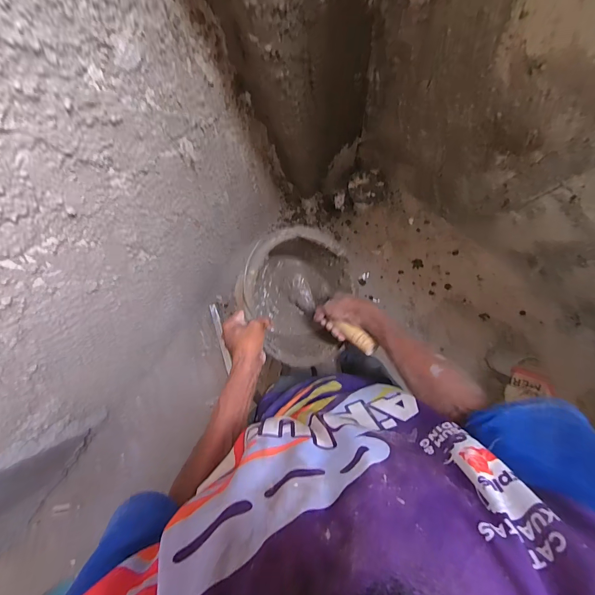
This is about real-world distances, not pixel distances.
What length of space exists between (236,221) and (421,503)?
979mm

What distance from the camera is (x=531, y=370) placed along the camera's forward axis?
1029mm

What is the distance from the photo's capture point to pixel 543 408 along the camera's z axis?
33.5 cm

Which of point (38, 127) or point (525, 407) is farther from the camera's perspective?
point (38, 127)

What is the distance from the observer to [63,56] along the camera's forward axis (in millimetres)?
394

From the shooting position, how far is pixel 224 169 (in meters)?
0.831

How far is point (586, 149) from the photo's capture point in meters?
0.585

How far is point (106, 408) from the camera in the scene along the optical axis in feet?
4.221

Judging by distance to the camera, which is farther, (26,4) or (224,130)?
(224,130)

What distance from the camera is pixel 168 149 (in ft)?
2.080

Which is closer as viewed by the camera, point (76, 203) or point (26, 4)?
point (26, 4)

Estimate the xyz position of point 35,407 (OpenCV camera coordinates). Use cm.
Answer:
(-68.8, 29.0, 88.7)

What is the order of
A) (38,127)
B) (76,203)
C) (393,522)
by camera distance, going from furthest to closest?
(76,203)
(38,127)
(393,522)

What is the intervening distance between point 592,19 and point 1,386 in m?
1.176

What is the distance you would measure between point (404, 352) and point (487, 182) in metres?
0.651

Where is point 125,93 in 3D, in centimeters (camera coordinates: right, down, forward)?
(-24.8, -29.5, 48.8)

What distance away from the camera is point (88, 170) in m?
0.525

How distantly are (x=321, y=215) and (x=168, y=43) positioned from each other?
93.3cm

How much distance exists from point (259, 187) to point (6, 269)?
27.07 inches

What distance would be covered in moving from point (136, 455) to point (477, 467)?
1.606m

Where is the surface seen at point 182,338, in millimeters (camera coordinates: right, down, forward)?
(-476, 169, 1389)

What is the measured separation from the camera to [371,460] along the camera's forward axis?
270 mm

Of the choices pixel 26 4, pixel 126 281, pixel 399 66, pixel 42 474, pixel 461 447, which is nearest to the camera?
pixel 461 447
